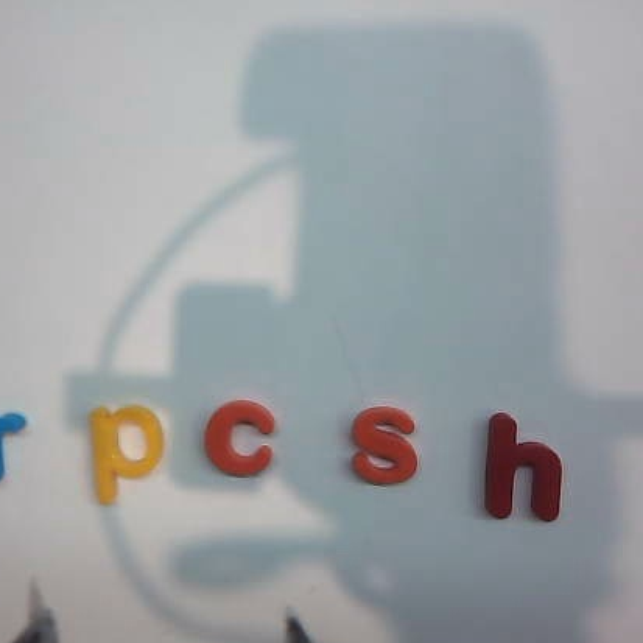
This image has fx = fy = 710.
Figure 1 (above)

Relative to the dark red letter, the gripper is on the left.
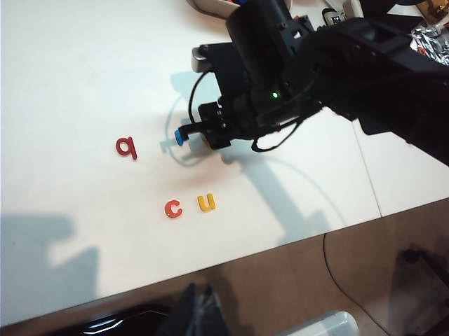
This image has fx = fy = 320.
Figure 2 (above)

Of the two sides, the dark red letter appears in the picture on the left.
